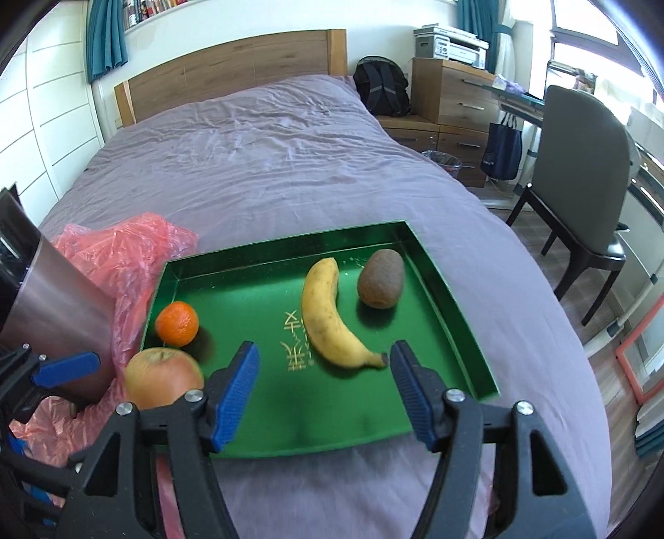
The 3D distance between the surface at column 516, row 374 and the surface at column 379, row 330 comes to 0.14 m.
Between the surface at column 356, row 234 and the surface at column 379, row 330, the object deeper in the scene is the surface at column 356, row 234.
Of the surface at column 236, row 484 and the surface at column 208, row 192, the one farther from the camera is the surface at column 208, row 192.
Looking through the camera, the surface at column 516, row 374 is about 0.17 m away.
The depth of the surface at column 157, row 352 is 0.17 m.
The camera depth at the surface at column 193, row 403 is 0.07 m.
Straight-line distance, the surface at column 236, row 484 to the surface at column 356, row 234: 0.28 m.
The Euclidean distance from the surface at column 208, row 192 to the surface at column 157, row 352 measures 0.35 m.
